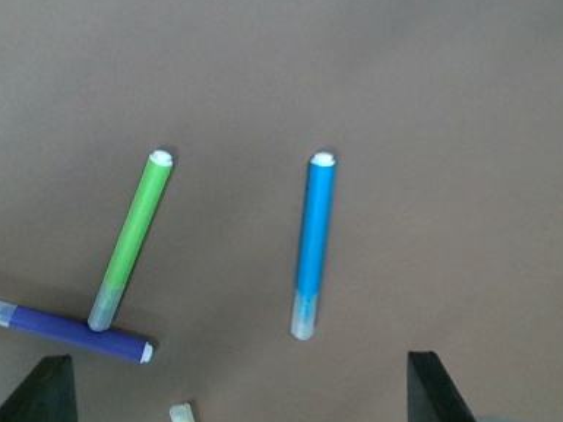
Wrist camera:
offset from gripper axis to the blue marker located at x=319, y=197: Right by 39 millimetres and up by 9 millimetres
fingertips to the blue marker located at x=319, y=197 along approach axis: 207 millimetres
